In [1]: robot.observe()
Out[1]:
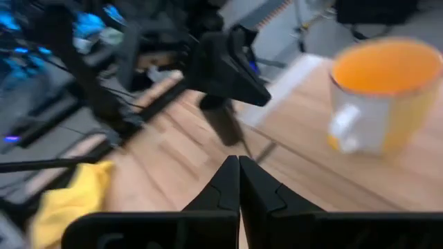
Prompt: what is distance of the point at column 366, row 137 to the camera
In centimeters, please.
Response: 23 centimeters.

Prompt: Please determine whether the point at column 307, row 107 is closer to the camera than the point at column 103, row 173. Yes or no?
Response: Yes.

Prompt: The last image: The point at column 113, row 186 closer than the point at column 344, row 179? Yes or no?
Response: No.

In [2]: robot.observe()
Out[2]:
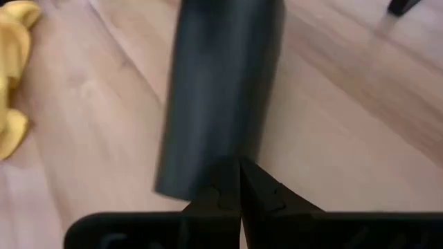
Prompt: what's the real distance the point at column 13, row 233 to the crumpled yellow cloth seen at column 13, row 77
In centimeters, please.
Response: 18 centimeters.

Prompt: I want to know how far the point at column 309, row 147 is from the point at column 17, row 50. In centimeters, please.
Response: 38 centimeters.

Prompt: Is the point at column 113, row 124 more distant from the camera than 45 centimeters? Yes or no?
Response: No.

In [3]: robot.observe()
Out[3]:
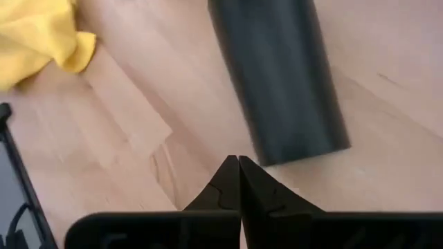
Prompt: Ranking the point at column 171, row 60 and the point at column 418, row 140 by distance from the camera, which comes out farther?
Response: The point at column 171, row 60.

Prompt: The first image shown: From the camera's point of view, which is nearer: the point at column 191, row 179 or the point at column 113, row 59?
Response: The point at column 191, row 179.

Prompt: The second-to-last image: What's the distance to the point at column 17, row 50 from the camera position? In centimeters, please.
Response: 29 centimeters.

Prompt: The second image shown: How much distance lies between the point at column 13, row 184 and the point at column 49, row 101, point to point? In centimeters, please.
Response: 10 centimeters.

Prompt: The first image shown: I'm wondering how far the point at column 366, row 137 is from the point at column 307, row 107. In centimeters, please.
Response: 12 centimeters.

